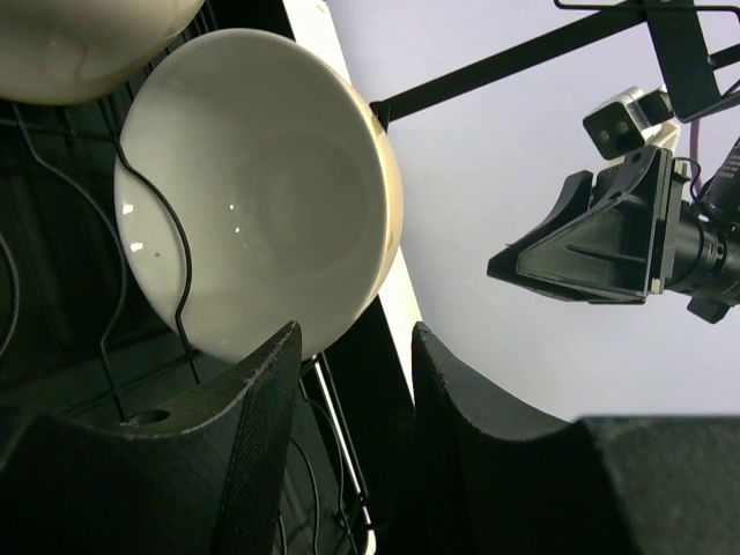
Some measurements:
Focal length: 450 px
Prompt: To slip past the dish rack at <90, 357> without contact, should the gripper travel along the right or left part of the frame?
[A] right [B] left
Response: A

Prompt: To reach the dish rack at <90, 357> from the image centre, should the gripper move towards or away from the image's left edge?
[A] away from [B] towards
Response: B

